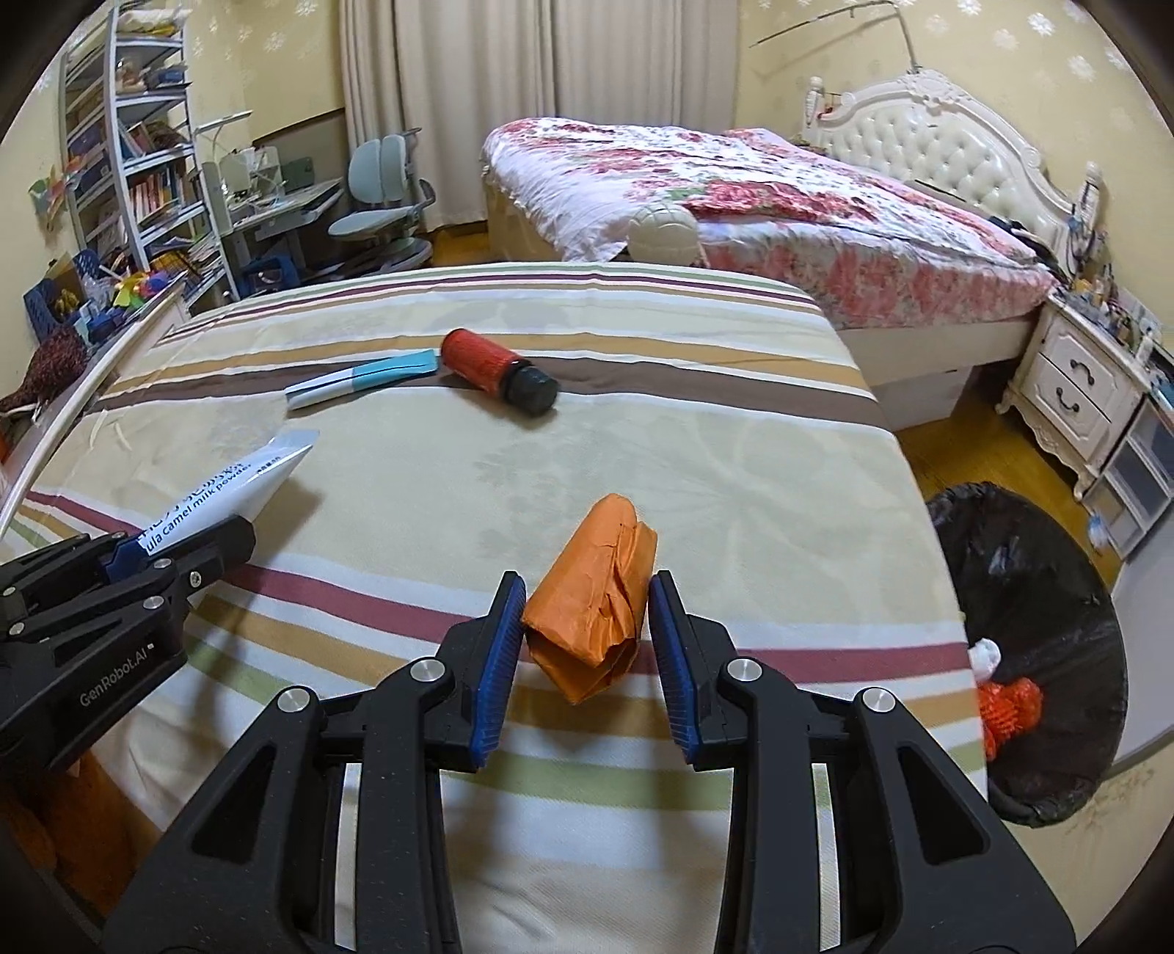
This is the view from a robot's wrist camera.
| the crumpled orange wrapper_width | 3 cm |
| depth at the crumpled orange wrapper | 11 cm |
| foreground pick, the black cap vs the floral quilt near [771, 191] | The black cap |
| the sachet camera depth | 13 cm |
